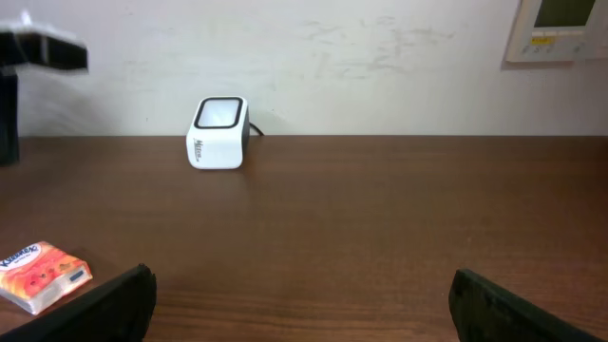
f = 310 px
I need to line up with the orange box seen at (43, 274). How far sideways? left 24 cm
Forward distance along the approach axis, fingertips to the orange box seen at (43, 274)? about 15 cm
